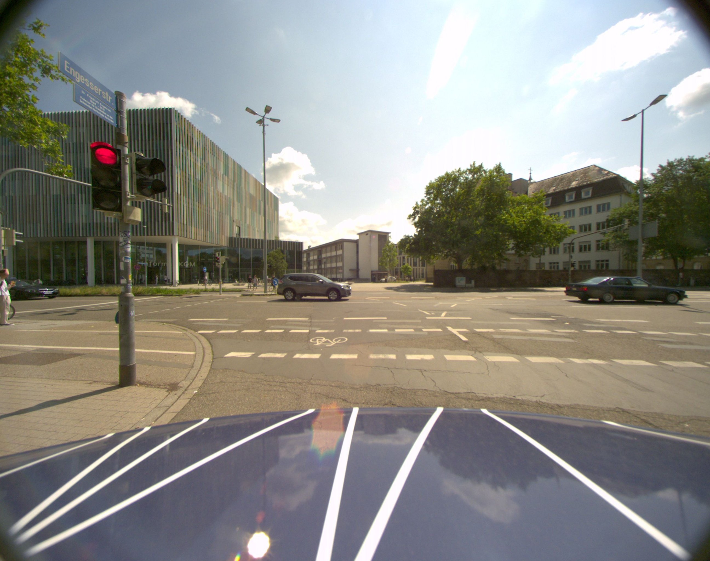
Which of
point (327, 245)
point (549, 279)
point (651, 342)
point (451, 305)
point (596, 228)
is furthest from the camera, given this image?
point (327, 245)

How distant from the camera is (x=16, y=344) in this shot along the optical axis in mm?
6141

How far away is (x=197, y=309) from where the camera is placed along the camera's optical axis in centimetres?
1286

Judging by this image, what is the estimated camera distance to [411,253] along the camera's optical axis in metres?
36.3

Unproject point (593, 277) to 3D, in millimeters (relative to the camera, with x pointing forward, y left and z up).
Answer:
(32739, -31169, 793)

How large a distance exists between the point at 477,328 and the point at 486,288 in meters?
27.8

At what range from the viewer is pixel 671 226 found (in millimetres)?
34764

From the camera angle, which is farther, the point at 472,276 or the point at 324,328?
the point at 472,276

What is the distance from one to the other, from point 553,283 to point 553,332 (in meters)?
32.0

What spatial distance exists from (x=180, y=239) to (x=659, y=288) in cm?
7223

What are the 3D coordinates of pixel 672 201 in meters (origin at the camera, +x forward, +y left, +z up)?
(31.38, -39.78, 10.29)

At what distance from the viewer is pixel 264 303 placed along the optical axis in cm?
1521

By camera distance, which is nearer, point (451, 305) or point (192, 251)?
point (451, 305)

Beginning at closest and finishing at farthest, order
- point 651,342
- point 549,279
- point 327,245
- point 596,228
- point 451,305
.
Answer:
point 651,342 → point 451,305 → point 549,279 → point 596,228 → point 327,245

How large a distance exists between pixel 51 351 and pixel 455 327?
10.4 m

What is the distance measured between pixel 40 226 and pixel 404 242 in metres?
58.5

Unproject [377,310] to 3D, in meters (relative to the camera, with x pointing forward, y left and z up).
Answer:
(12.33, -1.03, -1.33)

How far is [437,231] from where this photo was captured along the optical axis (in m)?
30.6

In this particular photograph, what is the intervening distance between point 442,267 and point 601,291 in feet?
136

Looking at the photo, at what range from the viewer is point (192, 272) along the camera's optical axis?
5063 centimetres

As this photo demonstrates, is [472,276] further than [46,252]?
No

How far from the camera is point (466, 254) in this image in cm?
3314

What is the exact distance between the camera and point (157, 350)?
18.9 feet
